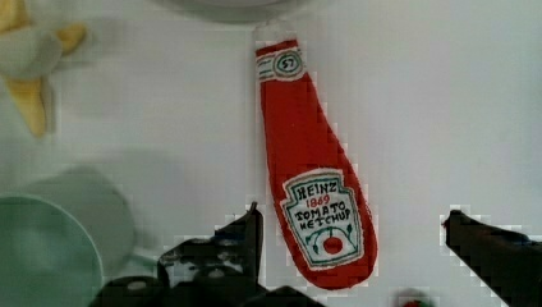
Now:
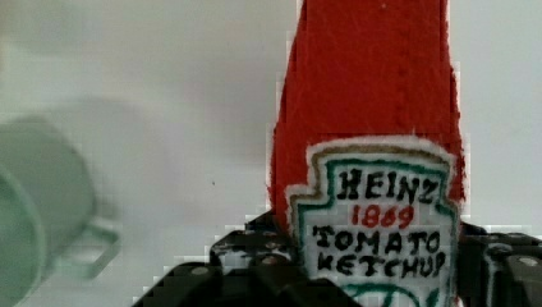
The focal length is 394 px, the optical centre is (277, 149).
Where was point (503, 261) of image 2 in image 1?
on the gripper
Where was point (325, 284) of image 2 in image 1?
on the gripper
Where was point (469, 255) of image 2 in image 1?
on the gripper
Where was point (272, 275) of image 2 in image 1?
on the gripper
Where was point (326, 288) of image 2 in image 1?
on the gripper
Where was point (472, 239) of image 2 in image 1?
on the gripper
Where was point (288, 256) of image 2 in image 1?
on the gripper
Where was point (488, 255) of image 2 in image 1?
on the gripper
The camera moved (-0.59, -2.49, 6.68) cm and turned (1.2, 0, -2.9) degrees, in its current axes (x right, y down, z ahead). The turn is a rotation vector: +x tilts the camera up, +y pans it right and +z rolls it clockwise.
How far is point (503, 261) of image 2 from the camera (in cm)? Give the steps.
Same point in image 1: it moves with the camera, so can't triangulate
Depth ≈ 11.6 cm
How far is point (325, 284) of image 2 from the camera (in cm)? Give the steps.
Same point in image 1: it moves with the camera, so can't triangulate
Depth ≈ 8.9 cm
